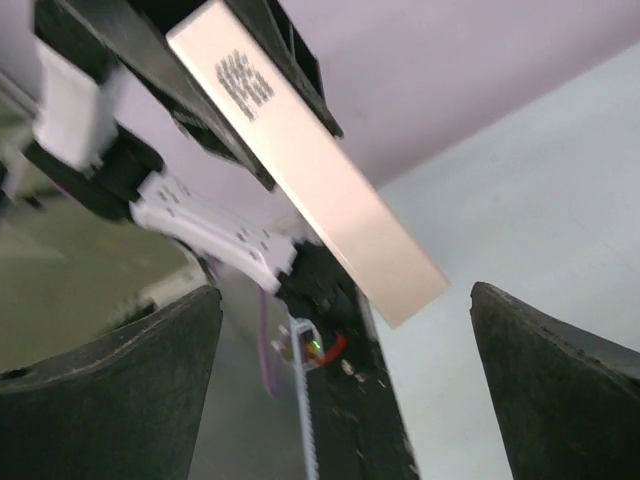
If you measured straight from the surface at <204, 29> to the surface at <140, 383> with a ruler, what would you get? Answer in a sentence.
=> It's about 144 mm.
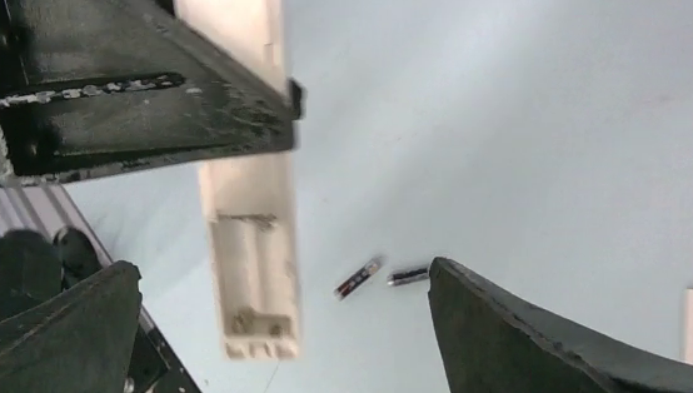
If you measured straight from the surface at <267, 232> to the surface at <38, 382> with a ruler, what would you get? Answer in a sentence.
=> It's about 96 mm.
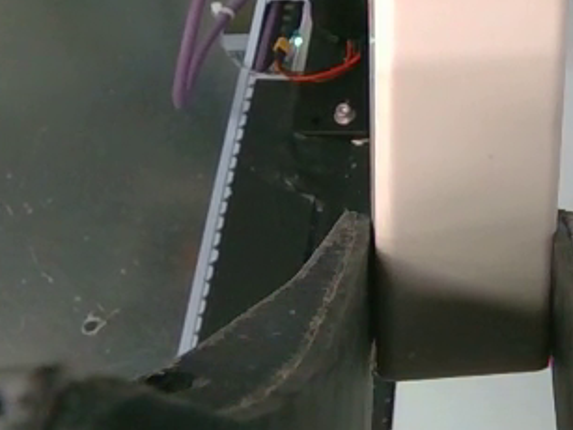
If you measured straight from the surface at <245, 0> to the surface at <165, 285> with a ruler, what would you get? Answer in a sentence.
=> It's about 224 mm.
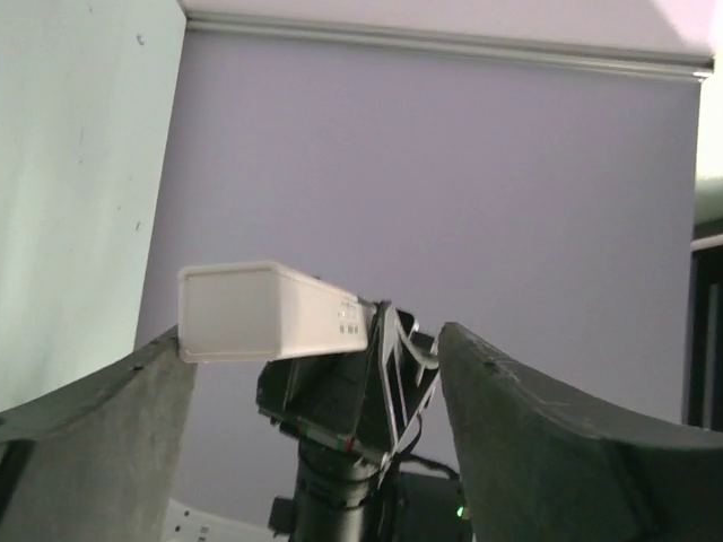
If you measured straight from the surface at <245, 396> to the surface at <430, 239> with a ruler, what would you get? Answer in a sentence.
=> It's about 431 mm.
